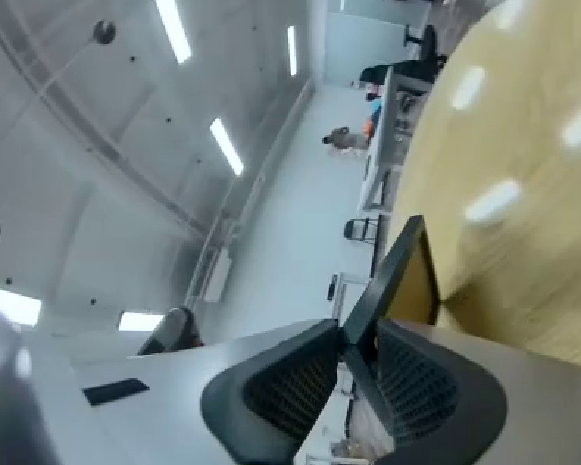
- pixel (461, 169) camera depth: 22 cm
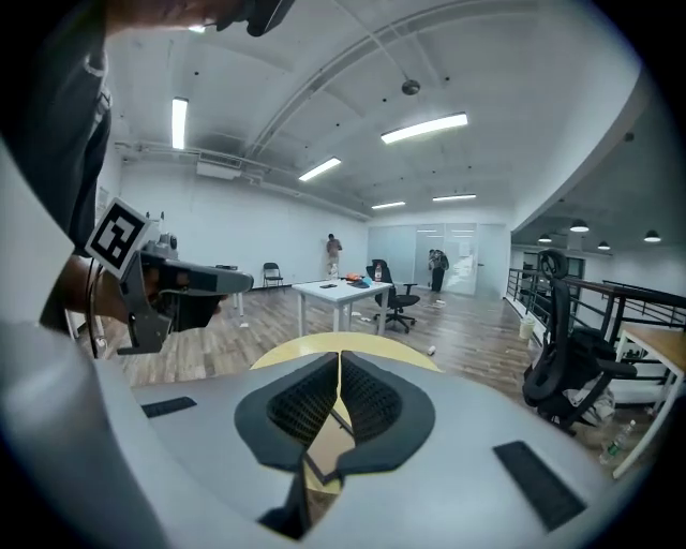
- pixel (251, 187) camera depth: 379 cm
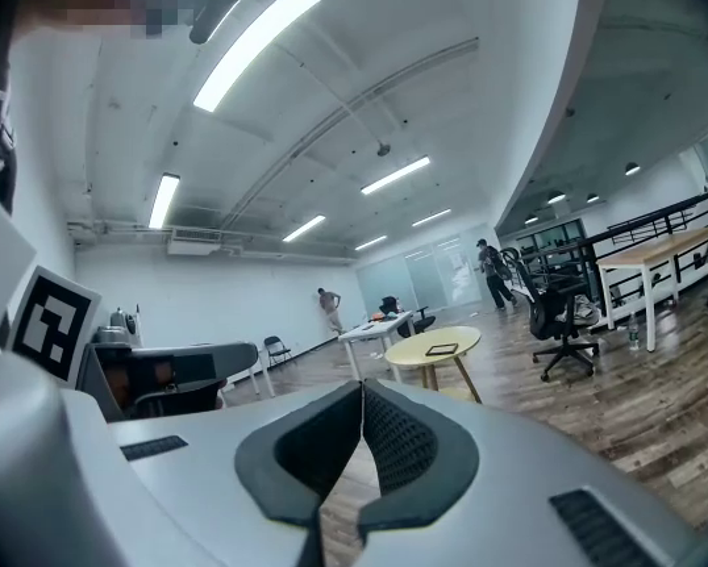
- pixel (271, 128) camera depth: 213 cm
